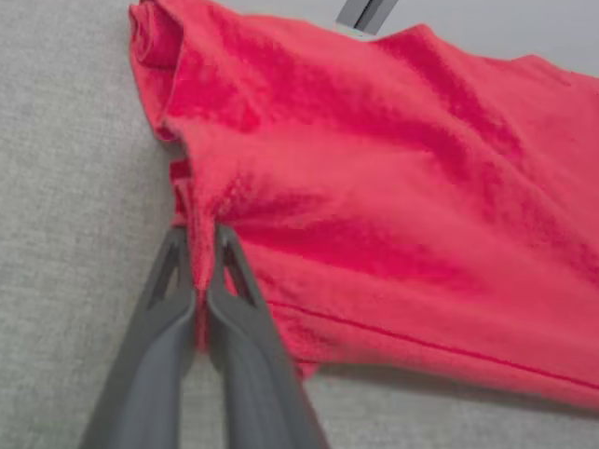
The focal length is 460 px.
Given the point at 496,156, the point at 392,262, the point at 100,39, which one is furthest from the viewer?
the point at 496,156

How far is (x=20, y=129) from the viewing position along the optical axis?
0.139m

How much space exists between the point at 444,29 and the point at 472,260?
22.41 inches

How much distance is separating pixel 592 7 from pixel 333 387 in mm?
720

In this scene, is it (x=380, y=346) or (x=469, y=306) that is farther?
(x=469, y=306)

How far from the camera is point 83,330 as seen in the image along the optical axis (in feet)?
0.368

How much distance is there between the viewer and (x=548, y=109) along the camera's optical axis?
0.293 metres

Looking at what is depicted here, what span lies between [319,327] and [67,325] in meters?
0.071

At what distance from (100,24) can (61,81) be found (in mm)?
51

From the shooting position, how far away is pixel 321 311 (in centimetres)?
14.1

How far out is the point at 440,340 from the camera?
6.11 inches

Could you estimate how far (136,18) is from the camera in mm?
193

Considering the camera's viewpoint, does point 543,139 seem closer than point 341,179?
No

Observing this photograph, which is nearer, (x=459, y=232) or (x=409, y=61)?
(x=459, y=232)

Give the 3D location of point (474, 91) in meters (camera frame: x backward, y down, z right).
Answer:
(-0.250, -0.068, 0.088)

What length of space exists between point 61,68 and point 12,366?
11.9 centimetres

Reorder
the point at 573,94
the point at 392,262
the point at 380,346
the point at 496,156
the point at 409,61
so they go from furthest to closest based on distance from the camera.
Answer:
1. the point at 573,94
2. the point at 409,61
3. the point at 496,156
4. the point at 392,262
5. the point at 380,346

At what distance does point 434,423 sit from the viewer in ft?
0.472

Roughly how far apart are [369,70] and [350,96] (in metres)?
0.016

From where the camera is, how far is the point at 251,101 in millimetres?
180

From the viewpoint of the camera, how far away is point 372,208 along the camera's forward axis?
16.3 centimetres

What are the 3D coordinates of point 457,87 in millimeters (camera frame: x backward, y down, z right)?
(-253, -71, 80)

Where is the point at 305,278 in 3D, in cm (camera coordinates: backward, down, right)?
(-14.4, 1.7, 0.1)
